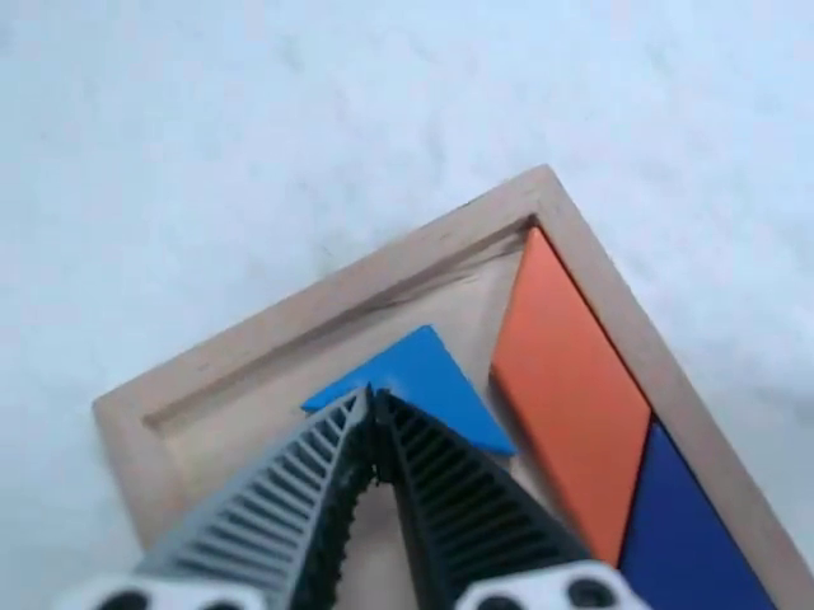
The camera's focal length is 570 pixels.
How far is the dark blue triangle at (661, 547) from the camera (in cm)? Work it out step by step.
Real size ≈ 2.2 cm
Endpoints: (623, 571), (716, 514)
Size in pixels = √((716 - 623)² + (571 - 514)²) = 109 px
Distance from the camera = focal length × real size / size in pixels = 570 × 2.2 / 109 = 11.5 cm
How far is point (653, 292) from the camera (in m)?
0.139
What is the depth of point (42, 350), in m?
0.147
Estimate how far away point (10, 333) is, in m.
0.149
